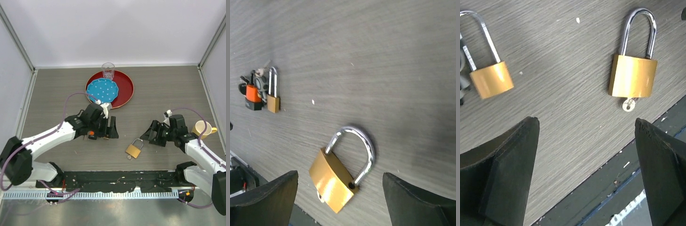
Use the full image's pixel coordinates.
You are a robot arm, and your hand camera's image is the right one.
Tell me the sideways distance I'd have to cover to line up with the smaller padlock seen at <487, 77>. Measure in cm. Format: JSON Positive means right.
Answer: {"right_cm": -8.6}
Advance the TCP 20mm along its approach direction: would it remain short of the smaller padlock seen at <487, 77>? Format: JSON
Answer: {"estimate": true}
